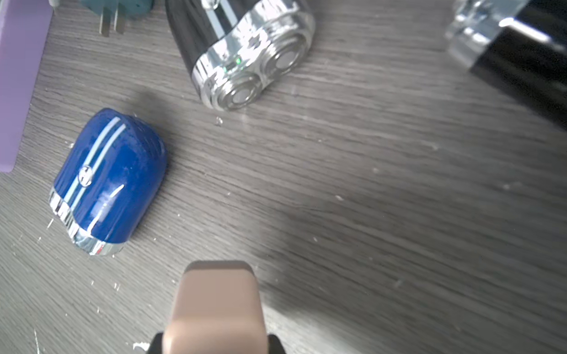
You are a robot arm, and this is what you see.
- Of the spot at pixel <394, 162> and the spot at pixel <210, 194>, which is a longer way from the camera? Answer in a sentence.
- The spot at pixel <210, 194> is the farther one.
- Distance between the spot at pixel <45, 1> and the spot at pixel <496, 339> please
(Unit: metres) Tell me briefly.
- Approximately 0.311 metres.
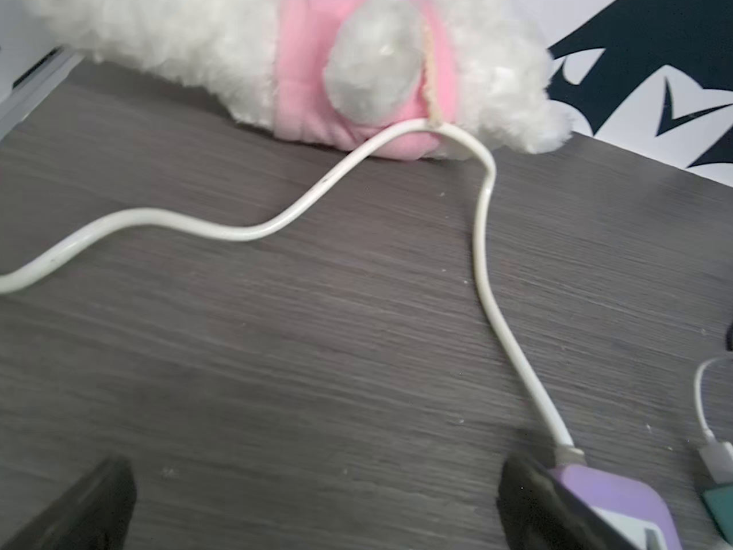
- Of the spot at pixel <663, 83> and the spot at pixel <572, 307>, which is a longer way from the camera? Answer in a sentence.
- The spot at pixel <663, 83> is the farther one.
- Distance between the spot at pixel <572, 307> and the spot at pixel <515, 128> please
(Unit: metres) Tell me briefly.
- Approximately 0.116 metres.
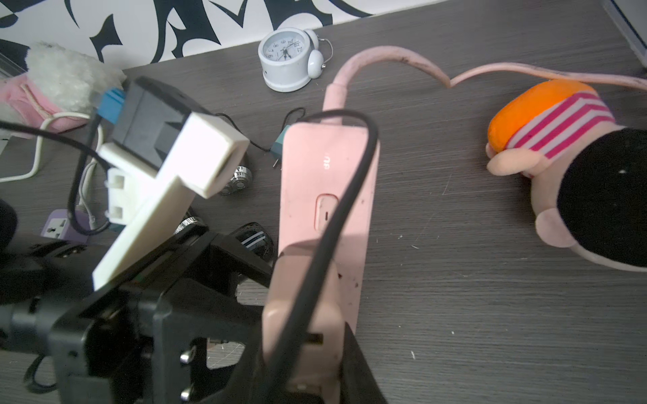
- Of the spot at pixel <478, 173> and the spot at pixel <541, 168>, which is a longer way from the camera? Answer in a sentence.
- The spot at pixel <478, 173> is the farther one.
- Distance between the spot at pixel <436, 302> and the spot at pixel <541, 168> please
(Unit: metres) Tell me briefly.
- Approximately 0.151 metres.
